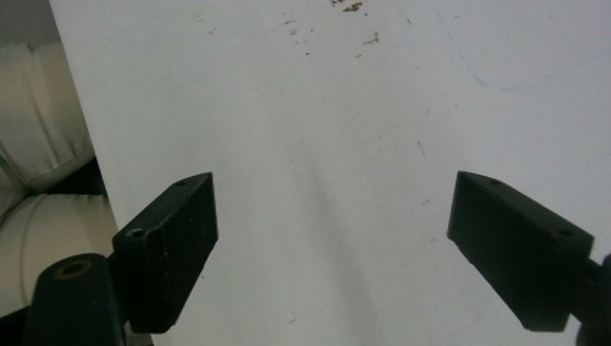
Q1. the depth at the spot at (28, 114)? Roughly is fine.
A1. The spot at (28, 114) sits about 39 centimetres away.

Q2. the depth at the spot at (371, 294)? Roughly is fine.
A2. The spot at (371, 294) sits about 22 centimetres away.

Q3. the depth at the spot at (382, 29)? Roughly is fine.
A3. The spot at (382, 29) sits about 25 centimetres away.

